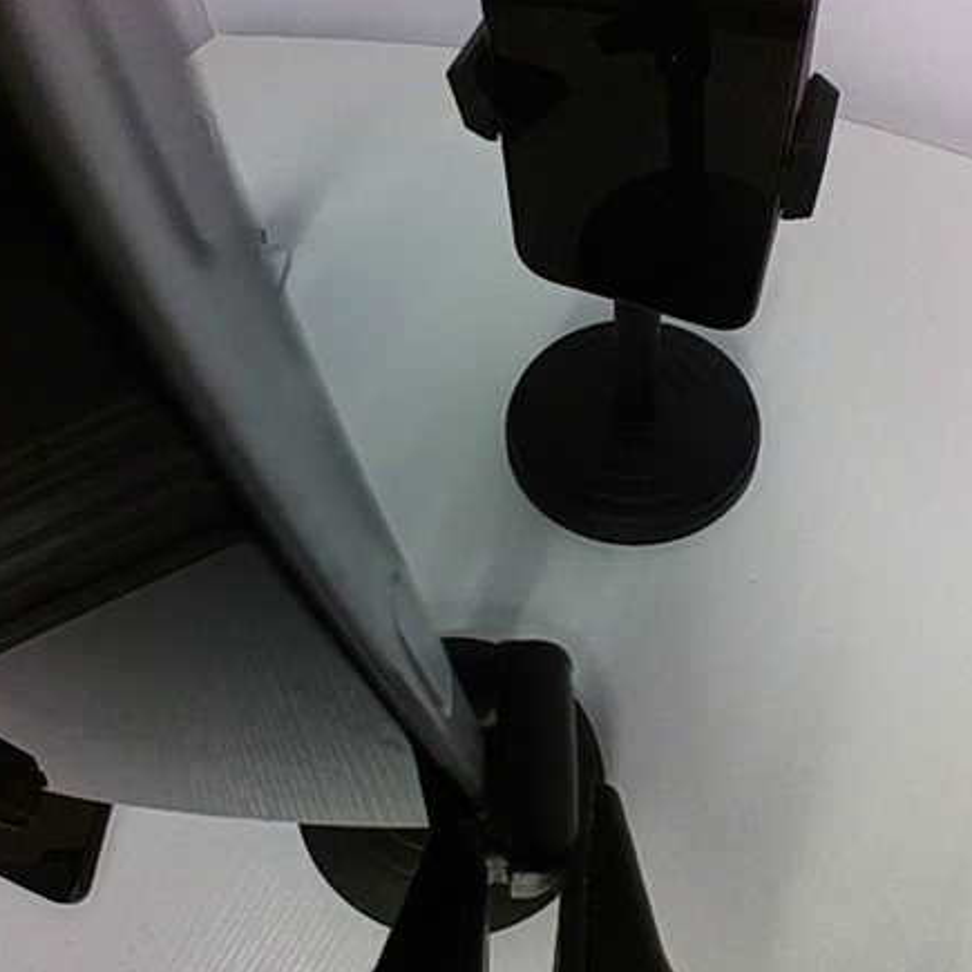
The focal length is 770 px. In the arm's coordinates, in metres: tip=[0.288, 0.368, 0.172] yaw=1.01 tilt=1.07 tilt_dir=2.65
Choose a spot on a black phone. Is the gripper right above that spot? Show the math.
Black phone: at (649, 25)
Spot straight below the gripper: (491, 833)
Error right in the picture ~ 0.039 m
Error up in the picture ~ 0.134 m
Picture right, in the arm's axes = (cos(yaw), sin(yaw)) = (cos(1.01), sin(1.01)) = (0.532, 0.847)
Picture up, in the arm's axes = (-sin(yaw), cos(yaw)) = (-0.847, 0.532)
Move = error right * picture right + error up * picture up = 0.039 * (0.532, 0.847) + 0.134 * (-0.847, 0.532) = (-0.093, 0.104) m
Target = tip + move = (0.288, 0.368) + (-0.093, 0.104) = (0.195, 0.472) m
Length of the move = sqrt((-0.093)**2 + 0.104**2) = 0.140 m
Lined up (within 0.02 m)? 0.140 >= 0.02, so no
